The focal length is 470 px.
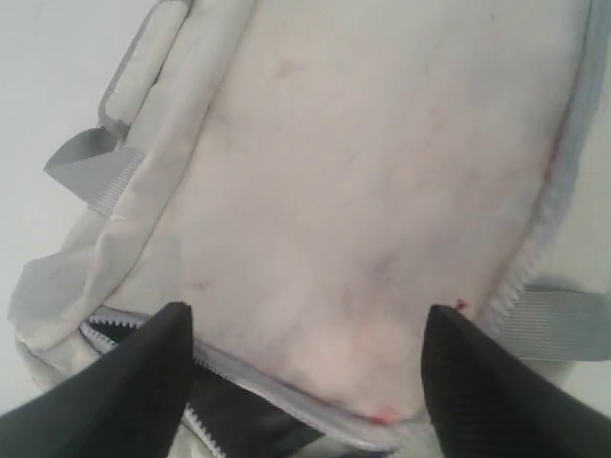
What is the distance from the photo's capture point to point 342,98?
26.3 cm

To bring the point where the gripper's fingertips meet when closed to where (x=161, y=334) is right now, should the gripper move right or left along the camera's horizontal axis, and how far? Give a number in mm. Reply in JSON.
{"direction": "left", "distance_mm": 30}

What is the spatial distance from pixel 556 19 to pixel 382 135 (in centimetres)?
10.8

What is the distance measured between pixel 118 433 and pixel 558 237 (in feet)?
0.919

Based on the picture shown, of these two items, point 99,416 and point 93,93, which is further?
point 93,93

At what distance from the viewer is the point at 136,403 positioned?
0.266 ft

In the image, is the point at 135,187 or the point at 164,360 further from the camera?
the point at 135,187

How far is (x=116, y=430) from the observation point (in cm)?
7.2

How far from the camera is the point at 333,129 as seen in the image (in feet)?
0.862

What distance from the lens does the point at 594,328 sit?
10.55 inches

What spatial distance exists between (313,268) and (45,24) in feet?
1.221

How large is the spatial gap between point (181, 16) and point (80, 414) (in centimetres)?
39.1

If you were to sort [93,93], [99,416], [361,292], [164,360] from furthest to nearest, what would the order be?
1. [93,93]
2. [361,292]
3. [164,360]
4. [99,416]

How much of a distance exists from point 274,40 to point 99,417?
0.774ft

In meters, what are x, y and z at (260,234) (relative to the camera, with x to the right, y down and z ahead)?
(-0.024, 0.015, 0.259)

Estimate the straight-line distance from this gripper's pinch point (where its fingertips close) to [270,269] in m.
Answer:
0.133

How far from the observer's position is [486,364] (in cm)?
8.8

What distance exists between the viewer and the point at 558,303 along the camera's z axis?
0.272 meters

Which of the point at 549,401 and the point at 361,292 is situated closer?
the point at 549,401

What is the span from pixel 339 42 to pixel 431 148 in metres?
0.079

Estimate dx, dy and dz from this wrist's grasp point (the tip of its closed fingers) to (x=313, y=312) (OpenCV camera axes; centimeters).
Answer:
(0.3, 2.2, 12.1)

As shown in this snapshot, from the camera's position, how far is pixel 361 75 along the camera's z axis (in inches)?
10.33

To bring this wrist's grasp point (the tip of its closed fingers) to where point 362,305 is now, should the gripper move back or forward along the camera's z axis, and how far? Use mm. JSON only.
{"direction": "forward", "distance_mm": 120}

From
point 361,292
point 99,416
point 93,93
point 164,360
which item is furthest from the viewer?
point 93,93

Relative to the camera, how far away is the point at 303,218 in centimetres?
25.6

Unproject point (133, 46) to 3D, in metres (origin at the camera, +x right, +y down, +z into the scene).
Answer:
(-0.146, -0.138, 0.405)

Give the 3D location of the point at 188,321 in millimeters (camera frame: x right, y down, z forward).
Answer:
(-27, 26, 110)
